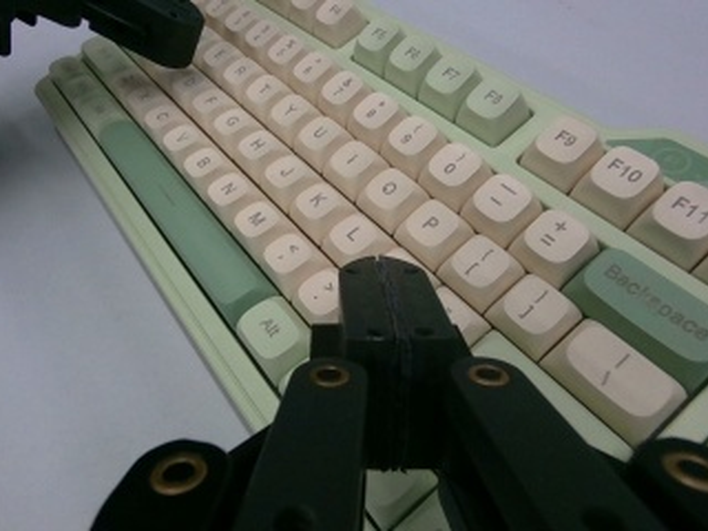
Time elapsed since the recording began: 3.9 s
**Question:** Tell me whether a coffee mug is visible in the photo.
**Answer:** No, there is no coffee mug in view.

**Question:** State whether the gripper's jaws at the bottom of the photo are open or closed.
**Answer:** The gripper's jaws are closed together.

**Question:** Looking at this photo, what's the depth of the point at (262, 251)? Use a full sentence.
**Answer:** The camera sees the point at (262, 251) at a depth of 151 mm.

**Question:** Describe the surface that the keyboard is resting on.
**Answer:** A plain, pale grayish surface

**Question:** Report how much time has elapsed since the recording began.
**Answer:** 3.9 s

